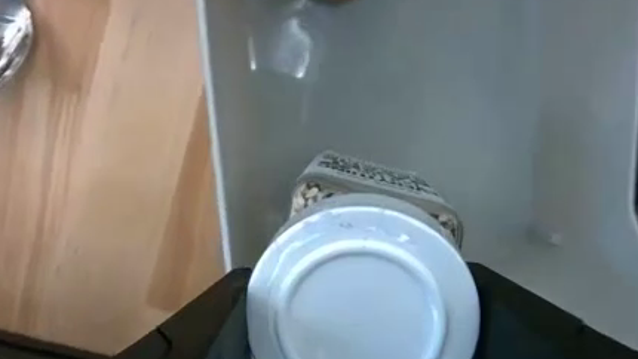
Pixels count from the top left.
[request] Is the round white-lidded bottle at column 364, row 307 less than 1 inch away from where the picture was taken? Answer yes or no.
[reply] No
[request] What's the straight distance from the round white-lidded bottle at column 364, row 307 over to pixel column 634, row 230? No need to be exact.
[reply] 5 inches
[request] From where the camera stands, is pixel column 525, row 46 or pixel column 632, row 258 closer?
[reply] Pixel column 632, row 258
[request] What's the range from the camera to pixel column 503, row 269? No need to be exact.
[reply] 8 inches
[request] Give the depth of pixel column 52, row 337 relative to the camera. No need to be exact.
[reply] 8 inches
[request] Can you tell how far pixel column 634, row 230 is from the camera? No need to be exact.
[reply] 6 inches
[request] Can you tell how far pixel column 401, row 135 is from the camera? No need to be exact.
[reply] 8 inches
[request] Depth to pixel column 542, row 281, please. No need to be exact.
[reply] 7 inches
